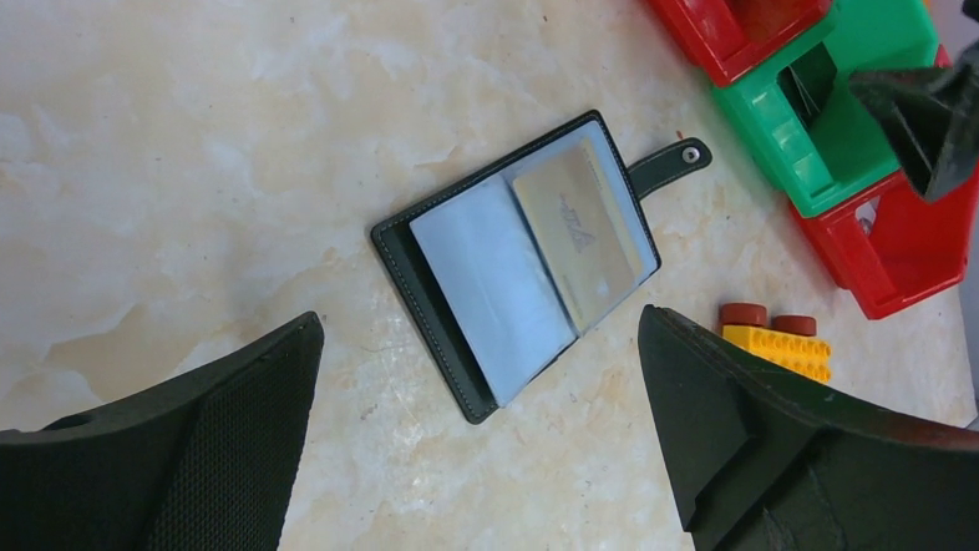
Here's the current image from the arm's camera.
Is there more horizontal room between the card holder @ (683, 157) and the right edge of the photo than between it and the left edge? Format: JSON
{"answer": "no"}
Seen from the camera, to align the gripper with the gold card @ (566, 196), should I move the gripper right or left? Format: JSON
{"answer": "right"}
